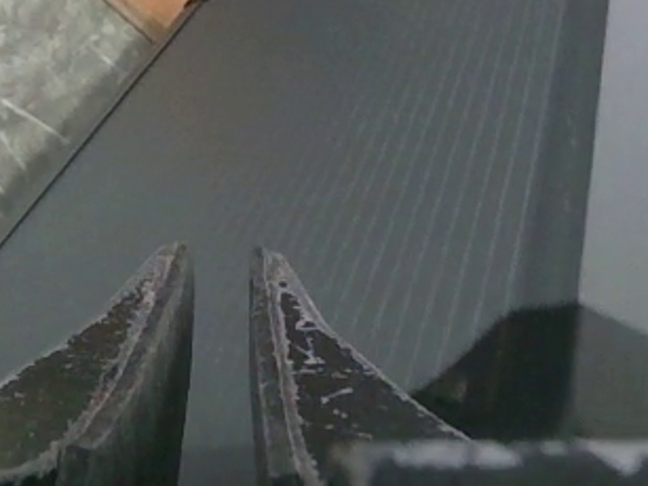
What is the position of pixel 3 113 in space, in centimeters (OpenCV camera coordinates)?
(-15.2, -6.1, 41.7)

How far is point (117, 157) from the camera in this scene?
0.36 metres

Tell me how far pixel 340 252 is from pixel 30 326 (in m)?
0.12

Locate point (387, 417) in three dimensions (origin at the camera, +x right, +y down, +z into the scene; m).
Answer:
(0.005, 0.015, 0.084)

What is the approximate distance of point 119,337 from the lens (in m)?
0.10

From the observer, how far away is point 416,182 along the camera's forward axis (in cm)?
23.4

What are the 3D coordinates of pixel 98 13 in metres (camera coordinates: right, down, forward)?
(-0.125, -0.127, 0.487)

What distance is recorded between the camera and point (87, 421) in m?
0.08

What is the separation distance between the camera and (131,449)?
0.09m

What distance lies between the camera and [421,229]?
21.8cm

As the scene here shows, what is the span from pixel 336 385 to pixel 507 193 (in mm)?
129

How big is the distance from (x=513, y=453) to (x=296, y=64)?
310 millimetres

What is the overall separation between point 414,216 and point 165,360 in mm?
123

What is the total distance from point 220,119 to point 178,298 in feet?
0.73

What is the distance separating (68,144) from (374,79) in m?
0.19

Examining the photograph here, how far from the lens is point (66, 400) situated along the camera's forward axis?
0.08 metres

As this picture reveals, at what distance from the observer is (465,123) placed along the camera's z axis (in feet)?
0.80

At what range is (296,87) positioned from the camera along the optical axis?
320 millimetres
